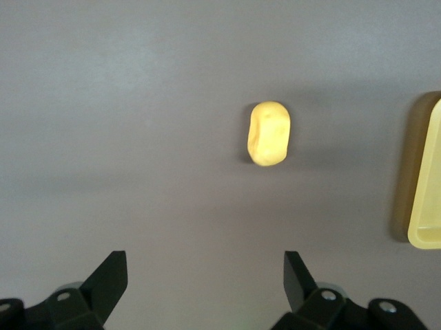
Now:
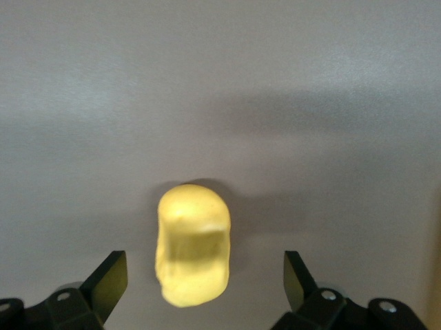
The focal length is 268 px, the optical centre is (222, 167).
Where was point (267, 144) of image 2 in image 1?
[313, 83]
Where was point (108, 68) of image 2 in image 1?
[232, 42]
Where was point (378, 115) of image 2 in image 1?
[375, 66]
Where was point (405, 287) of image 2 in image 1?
[388, 168]
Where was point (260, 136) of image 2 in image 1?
[310, 78]
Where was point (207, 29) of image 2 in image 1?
[285, 20]
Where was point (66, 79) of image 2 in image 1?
[209, 48]
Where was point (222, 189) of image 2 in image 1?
[287, 109]
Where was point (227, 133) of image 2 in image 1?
[292, 77]
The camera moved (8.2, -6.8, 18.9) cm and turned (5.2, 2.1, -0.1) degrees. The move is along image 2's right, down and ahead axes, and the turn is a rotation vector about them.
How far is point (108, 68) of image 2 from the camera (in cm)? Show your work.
In image 1: (232, 42)
Lens distortion: small
Corrected for the turn = (232, 42) rotated by (-5.2, -2.1, 0.1) degrees = (222, 71)
Shift in x = 222 − 108 = 114 px
Pixels from centre = 222 − 222 = 0 px
Depth = (focal length × move right − pixels from centre × move ahead) / shift = (268 × 8.2 − 0 × 18.9) / 114 = (2197.6 − 0) / 114 = 2197.6 / 114 = 19.3 cm
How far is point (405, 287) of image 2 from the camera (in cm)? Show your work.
In image 1: (388, 168)
Lens distortion: small
Corrected for the turn = (388, 168) rotated by (-5.2, -2.1, 0.1) degrees = (375, 192)
Shift in y = 192 − 287 = -95 px
Pixels from centre = 192 − 167 = 25 px
Depth = (focal length × move down − pixels from centre × move ahead) / shift = (268 × (-6.8) − 25 × 18.9) / (-95) = (-1822.4 − 472.5) / (-95) = -2294.9 / (-95) = 24.2 cm
